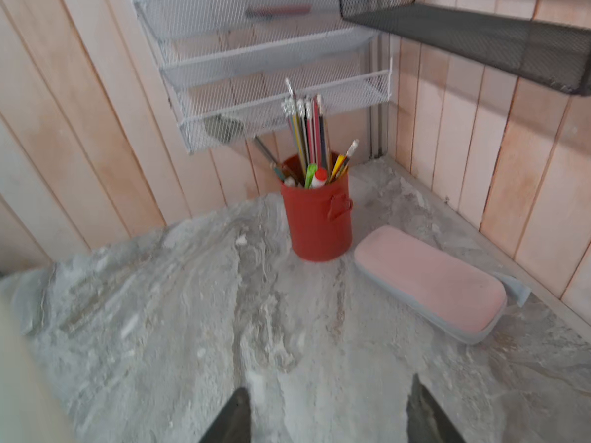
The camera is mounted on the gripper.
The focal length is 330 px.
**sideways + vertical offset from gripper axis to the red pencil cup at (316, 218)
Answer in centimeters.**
Move the gripper 2.4 centimeters to the left and 10.2 centimeters down.

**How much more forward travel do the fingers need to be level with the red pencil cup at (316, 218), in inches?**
The red pencil cup at (316, 218): 12.4 inches.

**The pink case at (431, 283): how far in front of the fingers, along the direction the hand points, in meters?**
About 0.238 meters.

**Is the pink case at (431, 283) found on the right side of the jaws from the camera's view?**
Yes

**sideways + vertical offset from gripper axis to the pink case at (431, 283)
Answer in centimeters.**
In the tool frame, pointing the fingers straight at the pink case at (431, 283) calls for a shift of 10.8 centimeters to the right and 13.8 centimeters down.

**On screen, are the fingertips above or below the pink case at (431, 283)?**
The fingertips appear below the pink case at (431, 283) in the image.

